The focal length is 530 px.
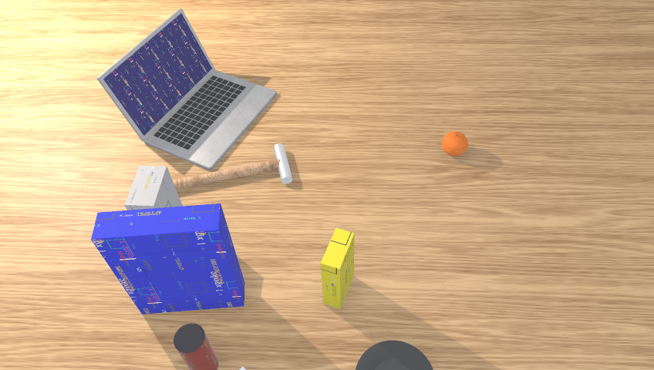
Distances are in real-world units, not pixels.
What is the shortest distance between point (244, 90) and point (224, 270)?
658mm

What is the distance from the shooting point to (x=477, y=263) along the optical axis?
44.41 inches

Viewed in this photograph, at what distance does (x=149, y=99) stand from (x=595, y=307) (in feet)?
3.710

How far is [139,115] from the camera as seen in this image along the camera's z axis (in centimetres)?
134.6

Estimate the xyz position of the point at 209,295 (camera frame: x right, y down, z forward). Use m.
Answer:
(-0.228, 0.214, 1.035)

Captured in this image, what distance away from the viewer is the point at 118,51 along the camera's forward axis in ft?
5.315

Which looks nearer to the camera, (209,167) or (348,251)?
(348,251)

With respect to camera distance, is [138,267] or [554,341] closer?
[138,267]

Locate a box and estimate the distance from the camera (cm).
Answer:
(338, 267), 94.6 cm

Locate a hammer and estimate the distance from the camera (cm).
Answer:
(241,171), 127.6 cm

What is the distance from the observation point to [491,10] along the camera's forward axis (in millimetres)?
1699

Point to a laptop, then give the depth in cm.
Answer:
(182,95), 144.8 cm

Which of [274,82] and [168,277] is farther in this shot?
[274,82]

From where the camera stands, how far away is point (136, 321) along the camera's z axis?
3.498 ft

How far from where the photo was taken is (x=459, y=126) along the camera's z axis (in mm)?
1380

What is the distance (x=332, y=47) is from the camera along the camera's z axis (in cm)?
160.3

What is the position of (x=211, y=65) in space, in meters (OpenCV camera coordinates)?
(-0.328, -0.341, 1.521)

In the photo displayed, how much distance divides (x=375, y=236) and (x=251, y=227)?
278 millimetres

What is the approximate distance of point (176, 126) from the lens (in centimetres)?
139.3

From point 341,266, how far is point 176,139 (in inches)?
25.12

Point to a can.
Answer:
[195,348]
